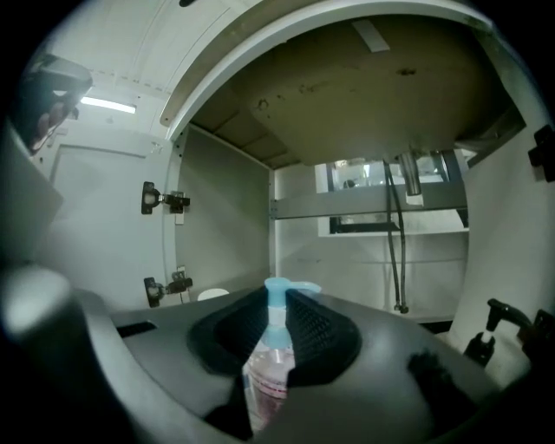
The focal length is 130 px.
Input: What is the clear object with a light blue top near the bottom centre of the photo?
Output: A plastic bottle
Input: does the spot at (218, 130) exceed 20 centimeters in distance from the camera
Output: yes
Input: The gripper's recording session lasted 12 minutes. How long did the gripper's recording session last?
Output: 12 minutes
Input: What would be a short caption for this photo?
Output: Bottle inside an open under-sink cabinet
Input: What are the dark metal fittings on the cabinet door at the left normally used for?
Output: Letting the door swing open and shut
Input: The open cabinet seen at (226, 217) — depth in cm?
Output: 37.0 centimeters
